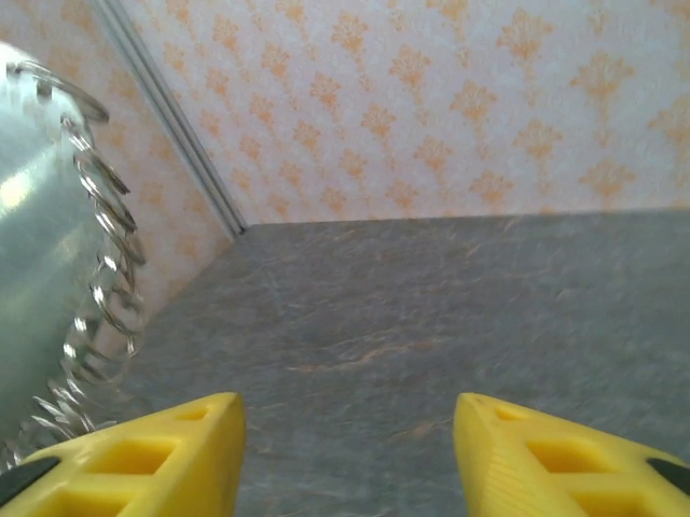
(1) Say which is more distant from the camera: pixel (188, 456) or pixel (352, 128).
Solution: pixel (352, 128)
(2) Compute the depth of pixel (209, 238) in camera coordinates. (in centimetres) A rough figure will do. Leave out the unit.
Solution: 91
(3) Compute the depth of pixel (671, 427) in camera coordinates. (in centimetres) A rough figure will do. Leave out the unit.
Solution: 30
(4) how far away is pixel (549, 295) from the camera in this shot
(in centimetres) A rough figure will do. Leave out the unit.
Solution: 44
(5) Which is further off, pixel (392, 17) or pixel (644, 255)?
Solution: pixel (392, 17)
